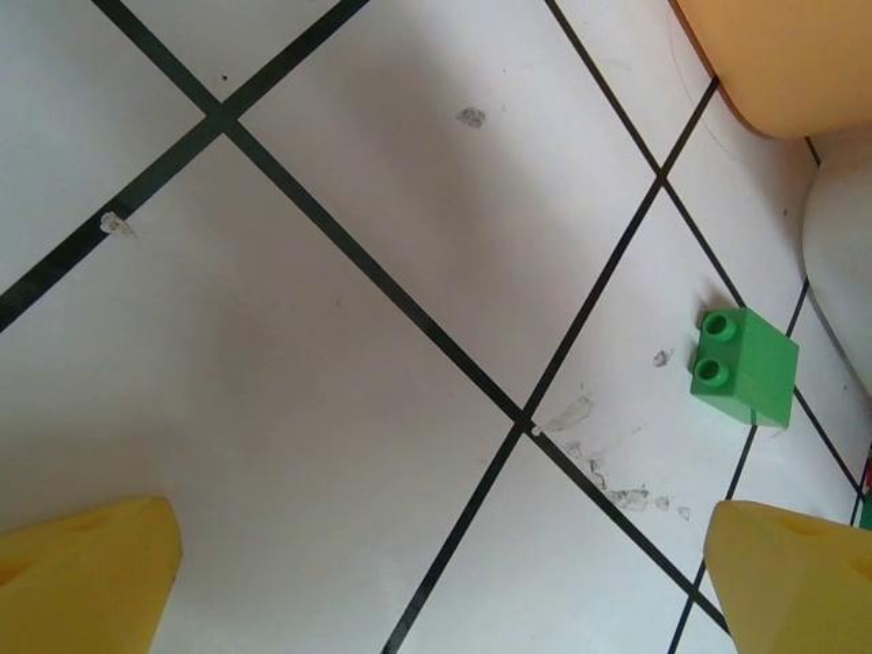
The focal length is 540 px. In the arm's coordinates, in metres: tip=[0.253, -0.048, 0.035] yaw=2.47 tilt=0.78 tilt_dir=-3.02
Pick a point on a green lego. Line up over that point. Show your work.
Green lego: at (745, 360)
Going straight down, the gripper lands at: (366, 494)
Gap right in the image: about 0.131 m
Gap up in the image: about 0.028 m
Image right, in the arm's axes = (cos(yaw), sin(yaw)) = (cos(2.47), sin(2.47)) = (-0.783, 0.622)
Image up, in the arm's axes = (-sin(yaw), cos(yaw)) = (-0.622, -0.783)
Move = gap right * image right + gap up * image up = 0.131 * (-0.783, 0.622) + 0.028 * (-0.622, -0.783) = (-0.120, 0.060) m
Goal = tip + move = (0.253, -0.048) + (-0.120, 0.060) = (0.133, 0.012) m
Distance to move = sqrt((-0.120)^2 + 0.060^2) = 0.134 m
Lined up already (within 0.02 m)? 0.134 >= 0.02, so no
